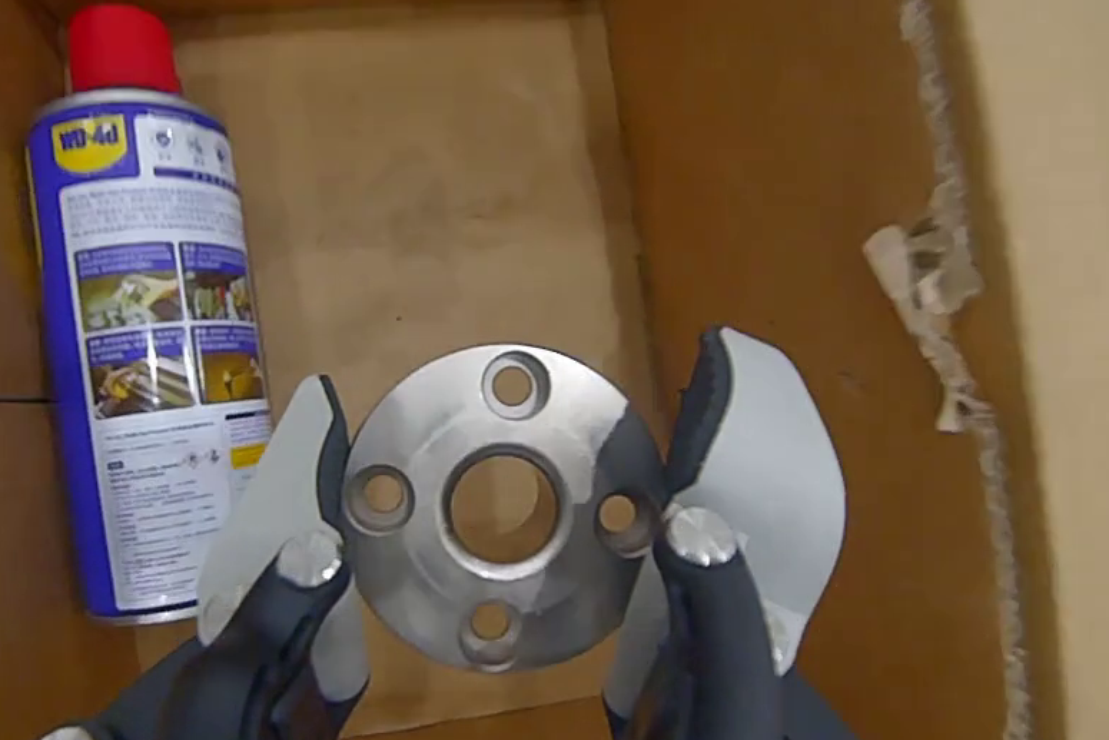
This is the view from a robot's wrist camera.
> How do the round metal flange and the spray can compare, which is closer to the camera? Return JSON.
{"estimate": "spray can"}
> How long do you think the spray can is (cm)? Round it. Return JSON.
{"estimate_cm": 19}
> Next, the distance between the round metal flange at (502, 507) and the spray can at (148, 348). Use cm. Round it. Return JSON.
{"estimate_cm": 14}
